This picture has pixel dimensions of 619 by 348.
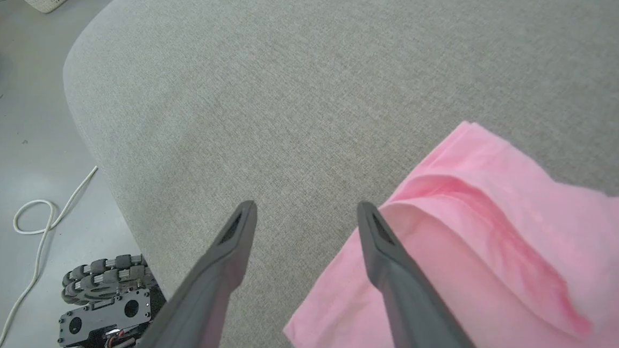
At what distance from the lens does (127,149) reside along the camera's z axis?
0.235 meters

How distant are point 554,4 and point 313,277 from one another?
0.863 ft

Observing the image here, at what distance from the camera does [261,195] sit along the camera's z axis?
0.584ft

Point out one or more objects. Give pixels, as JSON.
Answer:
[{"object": "looped white cord", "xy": [49, 225]}, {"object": "garment", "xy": [502, 240]}]

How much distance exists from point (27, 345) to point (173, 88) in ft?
2.950

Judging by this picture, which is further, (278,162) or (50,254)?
(50,254)

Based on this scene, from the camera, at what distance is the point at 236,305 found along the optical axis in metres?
0.157

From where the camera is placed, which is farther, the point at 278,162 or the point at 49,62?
the point at 49,62

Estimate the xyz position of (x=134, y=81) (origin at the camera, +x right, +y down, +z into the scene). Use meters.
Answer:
(-0.177, -0.093, 0.263)

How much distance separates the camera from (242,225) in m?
0.093

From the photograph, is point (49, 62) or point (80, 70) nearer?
point (80, 70)

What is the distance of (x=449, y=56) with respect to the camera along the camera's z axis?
0.181 m

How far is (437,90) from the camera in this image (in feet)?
0.564

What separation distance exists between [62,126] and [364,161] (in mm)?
1153

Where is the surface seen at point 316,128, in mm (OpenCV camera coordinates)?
(4, -31, 181)

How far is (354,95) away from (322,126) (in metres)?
0.031

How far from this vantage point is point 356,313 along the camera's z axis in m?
0.118

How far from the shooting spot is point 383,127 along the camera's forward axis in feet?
0.557
